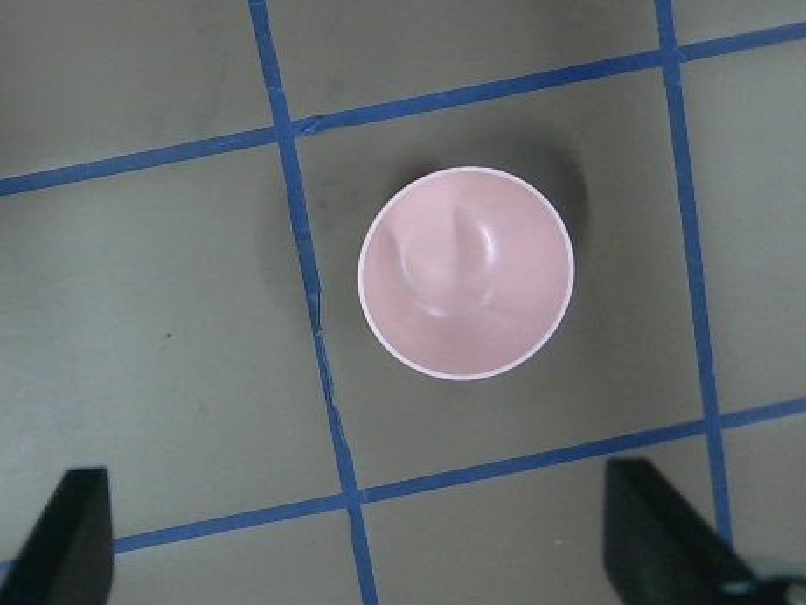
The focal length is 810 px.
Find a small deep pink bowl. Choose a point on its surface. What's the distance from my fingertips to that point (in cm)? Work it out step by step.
Where the fingertips would meet: at (352, 482), depth ≈ 16.0 cm
Small deep pink bowl: at (465, 261), depth ≈ 49.2 cm
Forward = object depth - fingertip depth = 49.2 - 16.0 = 33.2 cm
Right of the fingertips ≈ 9.4 cm
Down from the fingertips ≈ -1.5 cm
Straight-line distance = √(forward² + right² + down²) = √(33.2² + 9.4² + (-1.5)²) = 34.5 cm
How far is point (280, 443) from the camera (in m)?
0.508
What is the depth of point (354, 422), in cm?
50.9
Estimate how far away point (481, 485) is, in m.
0.519
